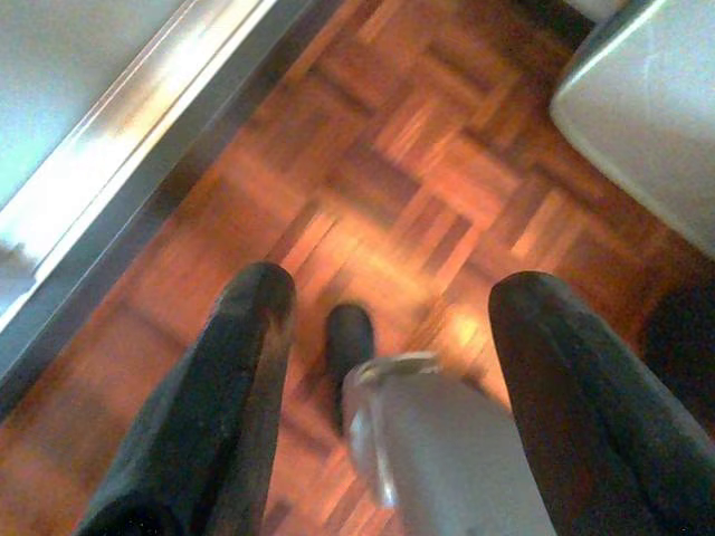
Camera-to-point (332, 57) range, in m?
about 0.680 m
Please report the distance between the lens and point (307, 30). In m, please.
about 0.636 m
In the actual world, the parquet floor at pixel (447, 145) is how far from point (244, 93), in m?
about 0.307 m
